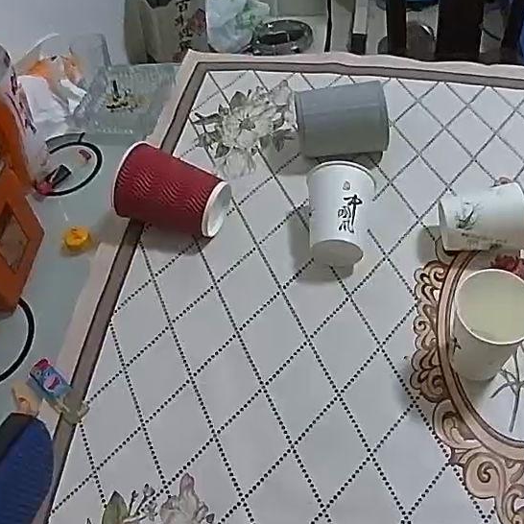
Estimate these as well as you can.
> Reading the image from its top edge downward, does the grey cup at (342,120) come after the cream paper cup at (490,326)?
no
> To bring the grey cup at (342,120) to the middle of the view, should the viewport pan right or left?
right
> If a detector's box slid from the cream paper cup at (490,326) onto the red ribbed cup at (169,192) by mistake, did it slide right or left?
left
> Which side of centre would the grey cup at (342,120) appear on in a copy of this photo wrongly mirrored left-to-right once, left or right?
left
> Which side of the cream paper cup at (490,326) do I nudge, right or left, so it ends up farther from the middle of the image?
left
